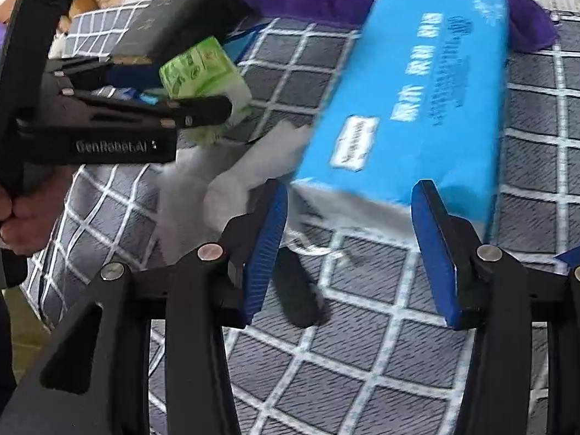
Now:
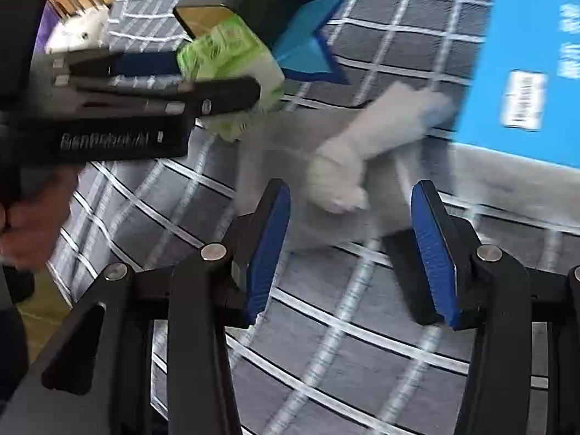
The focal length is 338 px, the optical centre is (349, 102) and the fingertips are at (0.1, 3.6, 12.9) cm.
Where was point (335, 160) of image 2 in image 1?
[224, 192]
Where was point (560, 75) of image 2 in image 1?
[392, 118]
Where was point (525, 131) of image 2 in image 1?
[350, 171]
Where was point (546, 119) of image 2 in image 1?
[371, 160]
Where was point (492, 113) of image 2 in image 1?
[326, 155]
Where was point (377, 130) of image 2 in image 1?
[259, 164]
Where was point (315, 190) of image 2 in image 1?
[209, 216]
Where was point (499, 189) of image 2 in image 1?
[347, 218]
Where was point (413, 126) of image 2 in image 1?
[289, 160]
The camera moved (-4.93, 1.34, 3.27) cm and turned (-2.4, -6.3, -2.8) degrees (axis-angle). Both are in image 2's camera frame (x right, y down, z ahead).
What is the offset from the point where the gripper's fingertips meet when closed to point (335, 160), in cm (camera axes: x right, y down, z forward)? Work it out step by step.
Match in image 1: (224, 192)
Lens distortion: too large to triangulate
Estimated depth ≈ 16.1 cm
Right of the camera = (x − centre x) × depth ÷ focal length = (335 − 349) × 16.1 ÷ 338 = -0.7 cm
Down from the camera = (y − centre y) × depth ÷ focal length = (160 − 102) × 16.1 ÷ 338 = 2.8 cm
Offset = (right, down, depth) − fingertips = (-0.7, 2.8, 16.1) − (0.1, 3.6, 12.9) = (-0.8, -0.8, 3.2) cm
Would the fingertips close on that exact spot? no
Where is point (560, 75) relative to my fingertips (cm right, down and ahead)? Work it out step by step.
Match in image 1: (392, 118)
Lens distortion: too large to triangulate
Estimated depth ≈ 11.8 cm
Right of the camera ≈ 8.6 cm
Down from the camera ≈ -1.1 cm
Offset = (right, down, depth) − fingertips = (8.6, -1.1, 11.8) − (0.1, 3.6, 12.9) = (8.5, -4.7, -1.1) cm
Would the fingertips close on that exact spot? no
